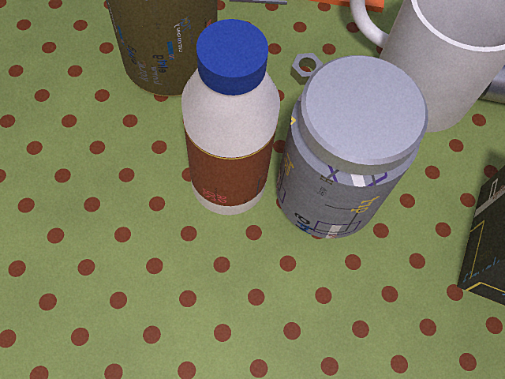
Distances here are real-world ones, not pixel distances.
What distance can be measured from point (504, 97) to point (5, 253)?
337 millimetres

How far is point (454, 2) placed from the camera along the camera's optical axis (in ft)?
1.14

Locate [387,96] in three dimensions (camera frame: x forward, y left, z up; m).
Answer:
(0.251, -0.064, 0.044)

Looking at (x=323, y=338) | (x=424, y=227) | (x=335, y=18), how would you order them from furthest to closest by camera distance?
(x=335, y=18) > (x=424, y=227) > (x=323, y=338)

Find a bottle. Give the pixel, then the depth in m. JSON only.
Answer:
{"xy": [230, 117], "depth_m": 0.239}

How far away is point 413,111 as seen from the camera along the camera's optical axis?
0.816 ft

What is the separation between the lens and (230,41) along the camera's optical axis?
224mm

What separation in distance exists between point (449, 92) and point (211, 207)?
16.0 centimetres

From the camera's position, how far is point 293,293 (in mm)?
317

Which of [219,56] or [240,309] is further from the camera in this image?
[240,309]

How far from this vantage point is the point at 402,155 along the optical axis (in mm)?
241

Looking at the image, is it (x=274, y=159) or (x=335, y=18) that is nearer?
(x=274, y=159)

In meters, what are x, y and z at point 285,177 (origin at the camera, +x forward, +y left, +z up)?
(0.300, -0.018, 0.007)

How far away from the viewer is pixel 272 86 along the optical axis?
0.25m

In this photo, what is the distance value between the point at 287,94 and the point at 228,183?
0.362ft

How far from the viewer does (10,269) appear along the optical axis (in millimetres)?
314

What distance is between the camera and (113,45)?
0.38 metres

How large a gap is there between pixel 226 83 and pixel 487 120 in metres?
0.23
